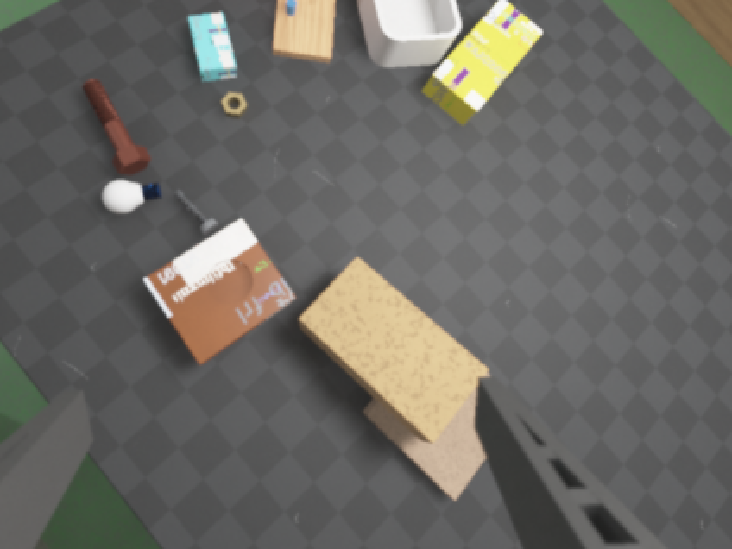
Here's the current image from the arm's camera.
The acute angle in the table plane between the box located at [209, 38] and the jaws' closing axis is 77 degrees.
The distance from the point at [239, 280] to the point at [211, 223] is 2.2 inches.
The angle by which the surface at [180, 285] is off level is 0 degrees.
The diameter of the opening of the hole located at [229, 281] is 1.4 inches.
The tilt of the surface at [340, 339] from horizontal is 11 degrees.
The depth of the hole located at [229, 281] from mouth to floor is 0.2 inches.
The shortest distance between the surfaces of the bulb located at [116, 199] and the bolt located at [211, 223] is 0.4 inches.
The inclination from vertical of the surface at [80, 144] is 90 degrees.
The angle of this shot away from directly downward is 17 degrees.
